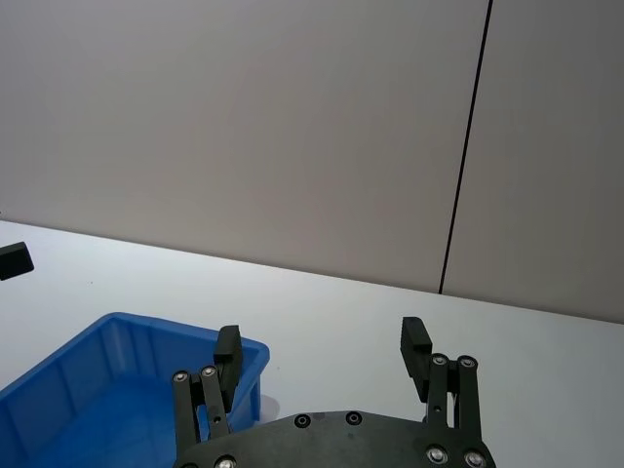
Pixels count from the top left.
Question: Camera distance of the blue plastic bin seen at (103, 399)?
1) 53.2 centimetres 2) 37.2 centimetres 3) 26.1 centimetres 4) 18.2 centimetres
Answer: 2)

